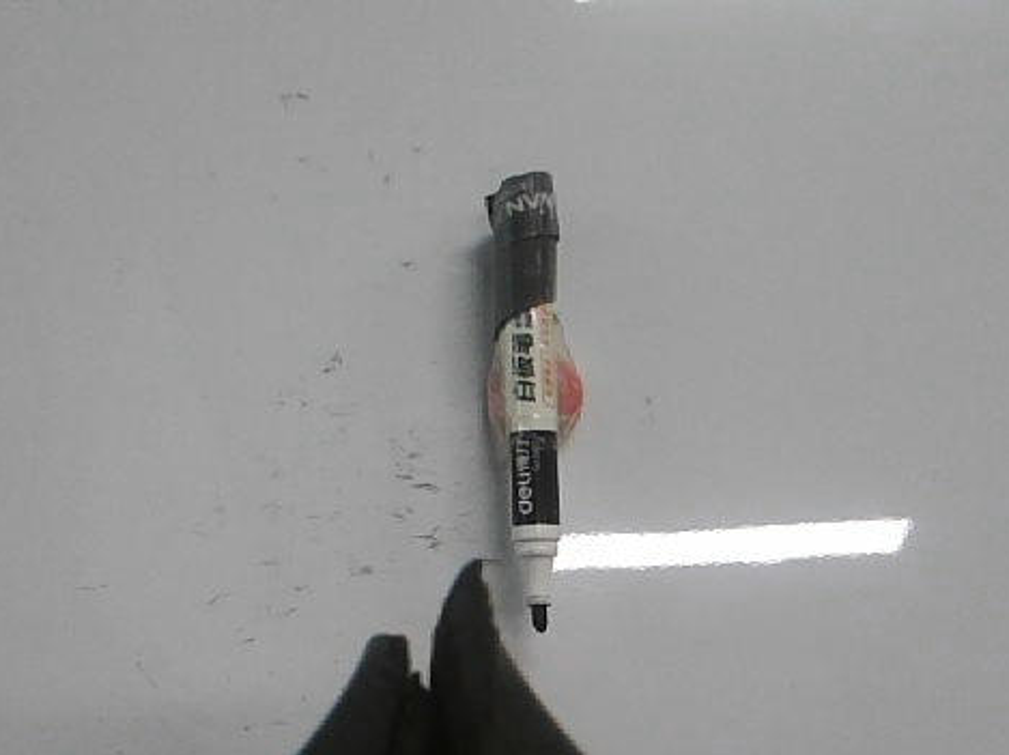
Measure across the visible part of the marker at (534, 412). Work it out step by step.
True size ≈ 13.6 cm
Opposite edges: (532, 173), (537, 629)
Apparent size = √((537 - 532)² + (629 - 173)²) = 456 px
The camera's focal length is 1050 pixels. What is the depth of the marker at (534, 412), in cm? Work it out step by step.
Depth = focal length × true size / apparent size = 1050 × 13.6 / 456 = 31.3 cm
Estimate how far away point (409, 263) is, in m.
0.345
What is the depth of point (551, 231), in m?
0.320
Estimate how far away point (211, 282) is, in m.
0.346
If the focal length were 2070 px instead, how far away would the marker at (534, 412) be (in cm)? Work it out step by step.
Depth = focal length × true size / apparent size = 2070 × 13.6 / 456 = 61.7 cm
